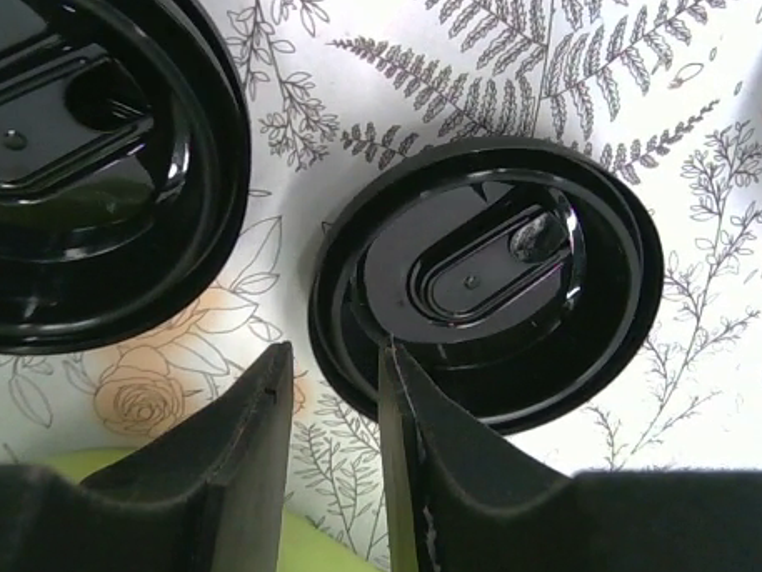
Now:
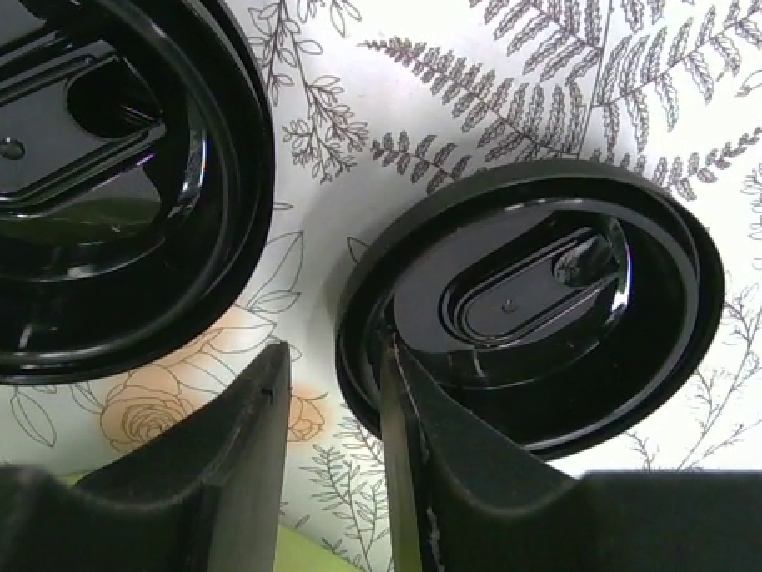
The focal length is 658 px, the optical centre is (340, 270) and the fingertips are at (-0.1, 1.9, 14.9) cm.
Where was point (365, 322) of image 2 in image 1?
[333, 293]
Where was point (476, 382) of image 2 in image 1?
[448, 362]
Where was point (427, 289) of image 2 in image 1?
[395, 266]
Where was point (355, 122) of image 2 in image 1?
[326, 114]
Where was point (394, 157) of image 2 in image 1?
[362, 146]
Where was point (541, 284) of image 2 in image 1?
[499, 260]
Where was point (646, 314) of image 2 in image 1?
[598, 290]
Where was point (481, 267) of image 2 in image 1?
[443, 245]
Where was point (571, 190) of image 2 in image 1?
[521, 162]
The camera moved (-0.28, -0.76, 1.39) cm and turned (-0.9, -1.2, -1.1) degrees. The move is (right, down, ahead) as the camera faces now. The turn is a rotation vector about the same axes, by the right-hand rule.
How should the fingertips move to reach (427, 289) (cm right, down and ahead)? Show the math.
In image 1: (395, 266)
Lens distortion: small
Without the rotation = (395, 266) rotated by (0.9, 1.2, 1.1) degrees = (409, 257)
Shift in y = 257 - 289 = -32 px
Pixels from centre = 257 - 270 = -13 px
Depth = (focal length * move down - pixels from centre * move ahead) / shift = (658 * (-0.76) - (-13) * 1.39) / (-32) = (-500.08 - (-18.07)) / (-32) = -482.01 / (-32) = 15.1 cm
Right of the camera = (x - centre x) * depth / focal length = (427 - 340) * 15.1 / 658 = 2.0 cm
Down from the camera = (y - centre y) * depth / focal length = (289 - 270) * 15.1 / 658 = 0.4 cm
From the fingertips = (right, down, depth) - fingertips = (2.0, 0.4, 15.1) - (-0.1, 1.9, 14.9) = (2.1, -1.5, 0.2) cm
Between the fingers? maybe
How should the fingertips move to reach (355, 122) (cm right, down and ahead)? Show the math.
In image 1: (326, 114)
Lens distortion: small
Without the rotation = (326, 114) rotated by (0.9, 1.2, 1.1) degrees = (343, 103)
Shift in y = 103 - 122 = -19 px
Pixels from centre = 103 - 270 = -167 px
Depth = (focal length * move down - pixels from centre * move ahead) / shift = (658 * (-0.76) - (-167) * 1.39) / (-19) = (-500.08 - (-232.13)) / (-19) = -267.95 / (-19) = 14.1 cm
Right of the camera = (x - centre x) * depth / focal length = (355 - 340) * 14.1 / 658 = 0.3 cm
Down from the camera = (y - centre y) * depth / focal length = (122 - 270) * 14.1 / 658 = -3.2 cm
From the fingertips = (right, down, depth) - fingertips = (0.3, -3.2, 14.1) - (-0.1, 1.9, 14.9) = (0.4, -5.1, -0.8) cm
Between the fingers? no
